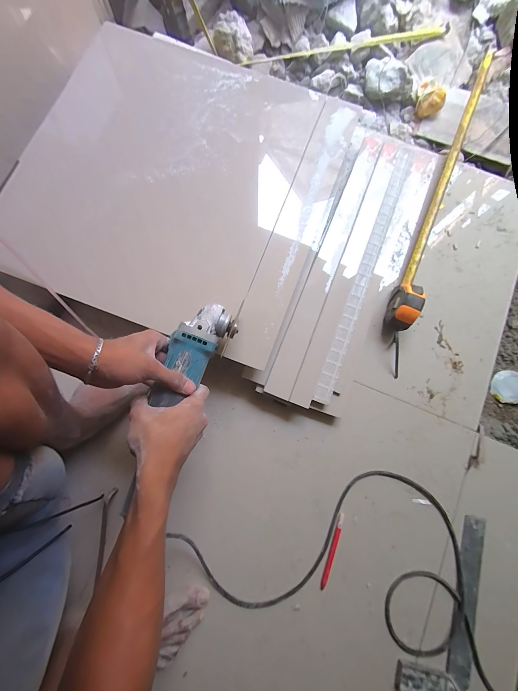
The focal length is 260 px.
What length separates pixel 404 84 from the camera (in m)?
0.719

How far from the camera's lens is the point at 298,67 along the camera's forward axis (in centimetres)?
74.0

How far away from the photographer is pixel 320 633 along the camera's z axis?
1.526 feet

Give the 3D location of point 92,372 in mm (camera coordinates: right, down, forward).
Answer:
(-205, 34, 319)

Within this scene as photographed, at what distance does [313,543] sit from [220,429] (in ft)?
0.891

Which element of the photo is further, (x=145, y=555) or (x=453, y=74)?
(x=453, y=74)

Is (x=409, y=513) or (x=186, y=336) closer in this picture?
(x=186, y=336)

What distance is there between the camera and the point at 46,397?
0.938 feet

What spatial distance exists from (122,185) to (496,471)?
940mm

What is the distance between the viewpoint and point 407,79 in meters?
0.713

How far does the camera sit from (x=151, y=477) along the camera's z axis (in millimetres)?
294

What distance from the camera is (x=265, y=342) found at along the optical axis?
466 millimetres

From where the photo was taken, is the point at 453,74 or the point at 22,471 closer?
the point at 22,471

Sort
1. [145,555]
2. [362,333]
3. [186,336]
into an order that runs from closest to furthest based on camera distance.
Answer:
[145,555] < [186,336] < [362,333]

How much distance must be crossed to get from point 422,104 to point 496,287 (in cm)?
54.6

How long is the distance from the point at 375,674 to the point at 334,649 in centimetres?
8.1

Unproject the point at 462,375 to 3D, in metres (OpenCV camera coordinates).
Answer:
(0.424, 0.063, 0.541)

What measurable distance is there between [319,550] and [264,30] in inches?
50.48

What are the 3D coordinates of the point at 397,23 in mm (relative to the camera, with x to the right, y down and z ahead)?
(373, -866, 698)

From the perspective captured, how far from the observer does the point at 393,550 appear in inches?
18.96

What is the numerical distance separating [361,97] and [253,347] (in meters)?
0.808

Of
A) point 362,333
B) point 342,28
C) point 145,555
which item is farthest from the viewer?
point 342,28

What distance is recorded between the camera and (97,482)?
499 mm
